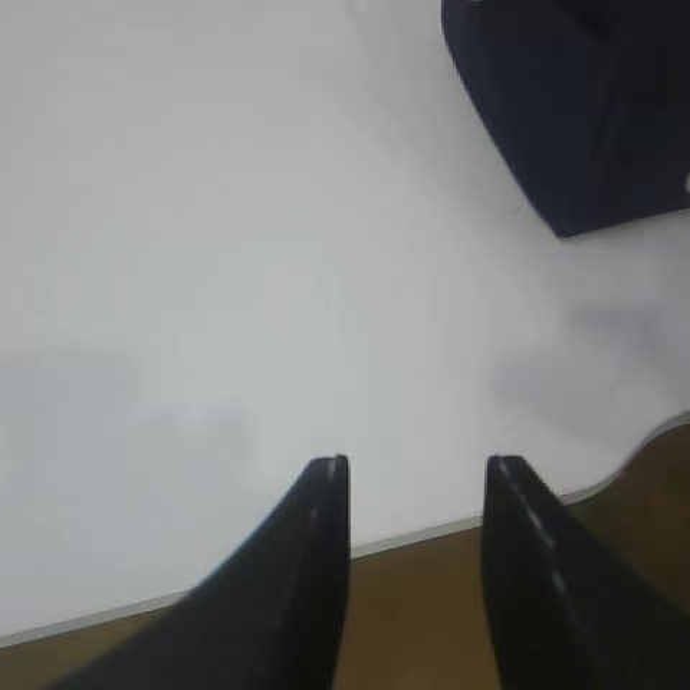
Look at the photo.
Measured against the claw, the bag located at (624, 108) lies right.
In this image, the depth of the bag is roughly 0.326 m.
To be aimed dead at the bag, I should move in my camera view up.
